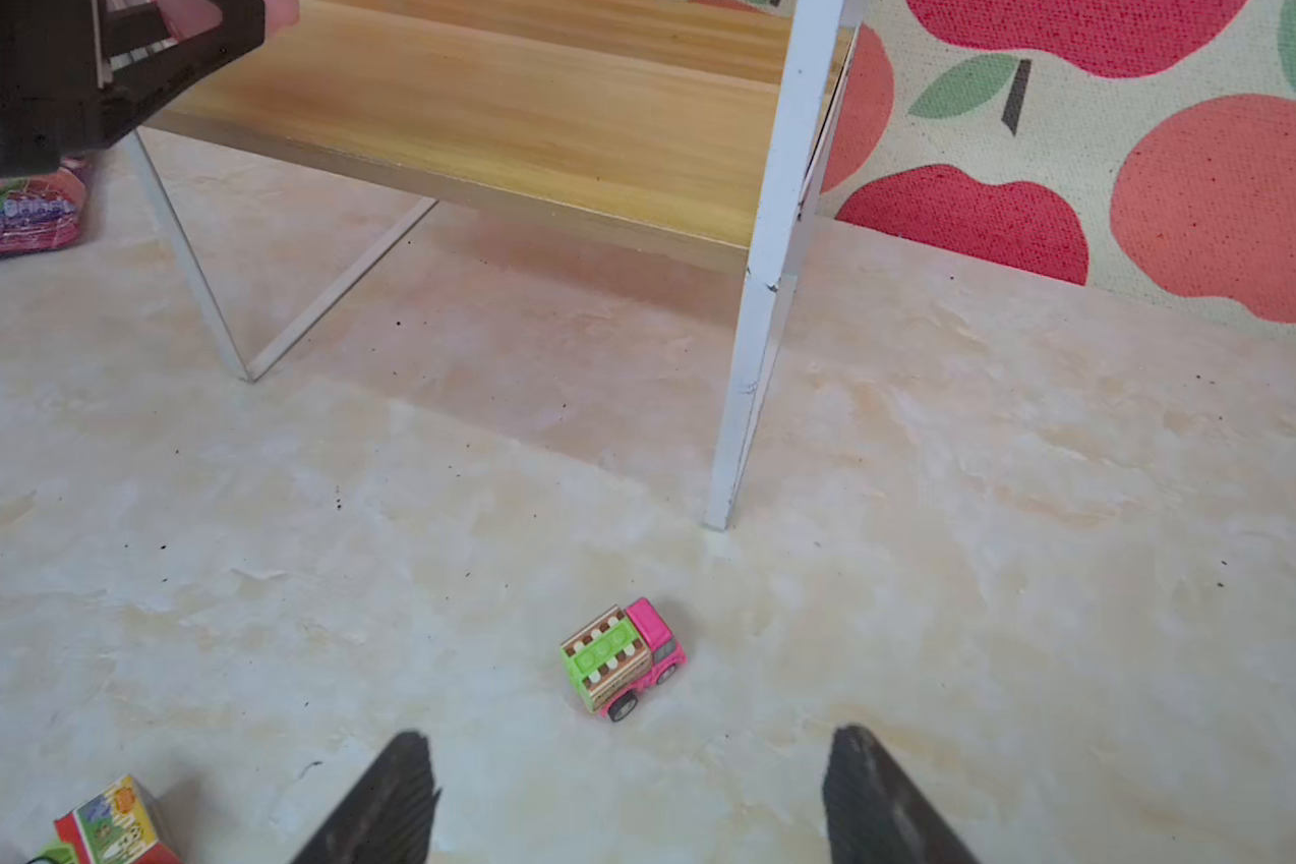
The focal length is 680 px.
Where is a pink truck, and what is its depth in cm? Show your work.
Pixel: (620, 658)
Edges: (576, 692), (668, 624)
Apparent size = √((668 - 576)² + (692 - 624)²) = 114 px
Real size ≈ 4.4 cm
Distance = focal length × real size / apparent size = 680 × 4.4 / 114 = 26.2 cm
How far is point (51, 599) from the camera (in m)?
0.311
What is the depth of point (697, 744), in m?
0.276
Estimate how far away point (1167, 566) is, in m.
0.333
